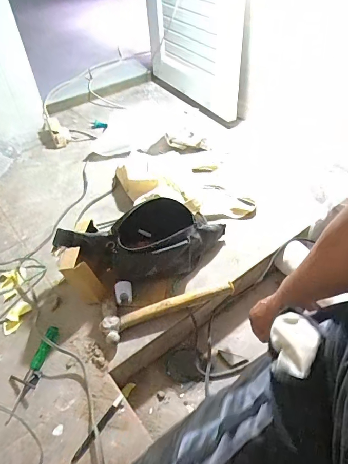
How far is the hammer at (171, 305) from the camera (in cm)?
79.6
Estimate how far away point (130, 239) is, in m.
0.795
